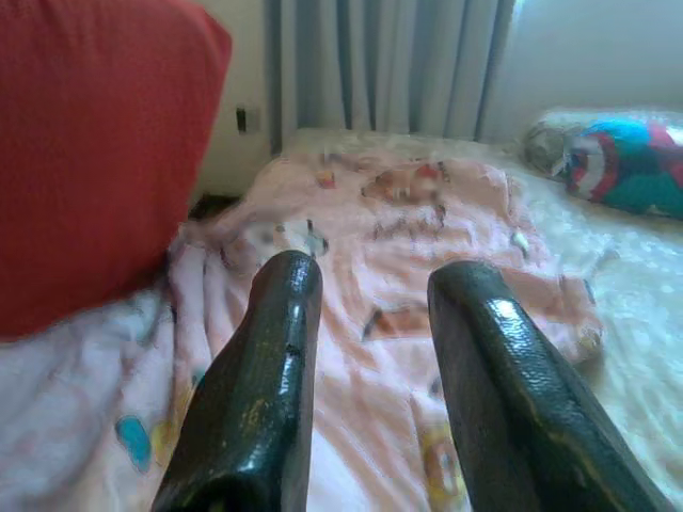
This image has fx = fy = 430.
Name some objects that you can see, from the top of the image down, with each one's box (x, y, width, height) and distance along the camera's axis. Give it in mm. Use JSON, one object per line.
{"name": "red pillow", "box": [0, 0, 232, 335], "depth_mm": 404}
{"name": "grey curtain", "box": [268, 0, 244, 147], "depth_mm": 1188}
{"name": "colorful pillow", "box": [563, 119, 120, 100], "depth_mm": 907}
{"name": "pink patterned blanket", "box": [0, 154, 602, 357], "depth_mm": 366}

